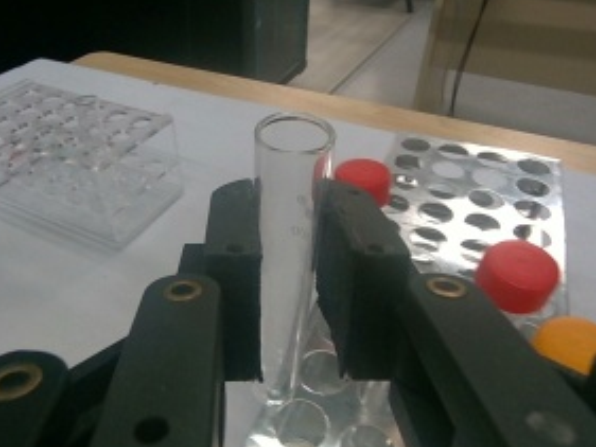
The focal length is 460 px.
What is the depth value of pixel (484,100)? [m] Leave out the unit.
2.163

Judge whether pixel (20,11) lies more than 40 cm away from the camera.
Yep

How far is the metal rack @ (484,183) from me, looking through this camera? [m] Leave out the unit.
0.279

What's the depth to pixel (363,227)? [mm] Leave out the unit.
85

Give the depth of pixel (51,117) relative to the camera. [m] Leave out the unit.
0.337

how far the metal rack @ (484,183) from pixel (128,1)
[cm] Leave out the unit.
122.7

